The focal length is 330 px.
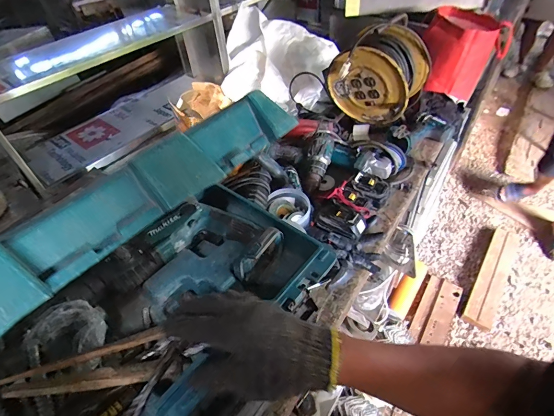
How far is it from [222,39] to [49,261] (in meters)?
1.160

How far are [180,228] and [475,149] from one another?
241.6 centimetres

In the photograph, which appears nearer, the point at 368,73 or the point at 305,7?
the point at 368,73

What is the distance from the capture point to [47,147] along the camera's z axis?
1131 mm

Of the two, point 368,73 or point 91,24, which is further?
point 91,24

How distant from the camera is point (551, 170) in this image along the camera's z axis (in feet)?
5.003

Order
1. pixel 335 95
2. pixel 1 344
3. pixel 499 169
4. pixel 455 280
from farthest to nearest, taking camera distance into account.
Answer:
pixel 499 169, pixel 455 280, pixel 335 95, pixel 1 344

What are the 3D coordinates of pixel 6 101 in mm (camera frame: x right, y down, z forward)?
(-1130, -444, 1376)

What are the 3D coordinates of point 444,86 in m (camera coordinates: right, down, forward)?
(0.542, -0.393, 1.065)

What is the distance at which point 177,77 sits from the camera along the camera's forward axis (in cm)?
141.6

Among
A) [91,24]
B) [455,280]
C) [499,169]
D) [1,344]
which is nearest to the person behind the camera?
[1,344]

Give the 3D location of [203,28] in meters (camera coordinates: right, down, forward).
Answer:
(-0.267, -0.656, 1.203)

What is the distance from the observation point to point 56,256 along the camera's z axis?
259 mm

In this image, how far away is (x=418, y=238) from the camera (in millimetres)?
1872

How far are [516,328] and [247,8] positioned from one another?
1805 millimetres

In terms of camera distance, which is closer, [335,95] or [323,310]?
[323,310]

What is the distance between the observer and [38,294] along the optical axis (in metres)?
0.226

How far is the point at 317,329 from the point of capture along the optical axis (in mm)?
343

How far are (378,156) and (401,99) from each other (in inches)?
6.54

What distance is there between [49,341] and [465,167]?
95.50 inches

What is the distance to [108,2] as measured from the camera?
1.788 meters

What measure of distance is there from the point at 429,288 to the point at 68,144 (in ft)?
5.486

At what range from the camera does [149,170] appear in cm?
28.4
